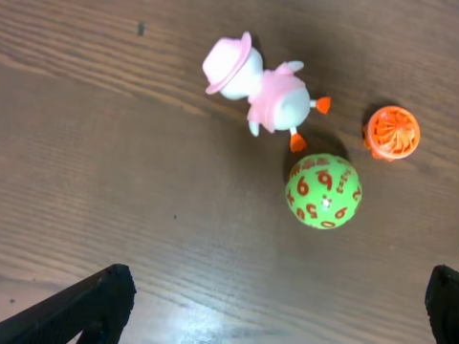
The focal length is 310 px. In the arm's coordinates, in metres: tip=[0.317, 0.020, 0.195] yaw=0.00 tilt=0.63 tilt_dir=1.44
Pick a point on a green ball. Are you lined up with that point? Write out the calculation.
Green ball: at (324, 186)
Spot straight below the gripper: (252, 242)
Offset right in the picture ≈ 0.054 m
Offset up in the picture ≈ 0.047 m
Picture right, in the arm's axes = (cos(yaw), sin(yaw)) = (cos(0.00), sin(0.00)) = (1.000, 0.000)
Picture up, in the arm's axes = (-sin(yaw), cos(yaw)) = (0.000, 1.000)
Move = offset right × picture right + offset up × picture up = 0.054 × (1.000, 0.000) + 0.047 × (0.000, 1.000) = (0.054, 0.047) m
Target = tip + move = (0.317, 0.020) + (0.054, 0.047) = (0.371, 0.067) m
Length of the move = √(0.054² + 0.047²) = 0.072 m
Lined up (within 0.02 m)? 0.072 ≥ 0.02, so no
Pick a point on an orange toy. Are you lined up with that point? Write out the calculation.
Orange toy: at (392, 135)
Spot straight below the gripper: (252, 242)
Offset right in the picture ≈ 0.131 m
Offset up in the picture ≈ 0.103 m
Picture right, in the arm's axes = (cos(yaw), sin(yaw)) = (cos(0.00), sin(0.00)) = (1.000, 0.000)
Picture up, in the arm's axes = (-sin(yaw), cos(yaw)) = (0.000, 1.000)
Move = offset right × picture right + offset up × picture up = 0.131 × (1.000, 0.000) + 0.103 × (0.000, 1.000) = (0.131, 0.103) m
Target = tip + move = (0.317, 0.020) + (0.131, 0.103) = (0.448, 0.123) m
Length of the move = √(0.131² + 0.103²) = 0.167 m
Lined up (within 0.02 m)? 0.167 ≥ 0.02, so no
